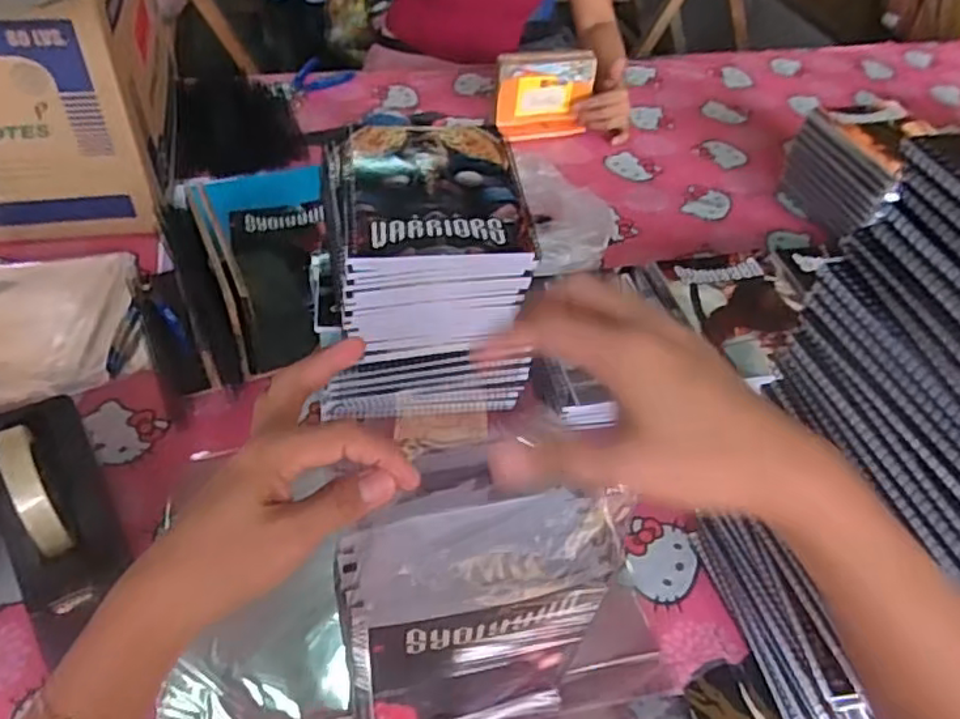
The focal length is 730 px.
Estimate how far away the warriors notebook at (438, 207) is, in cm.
63.2
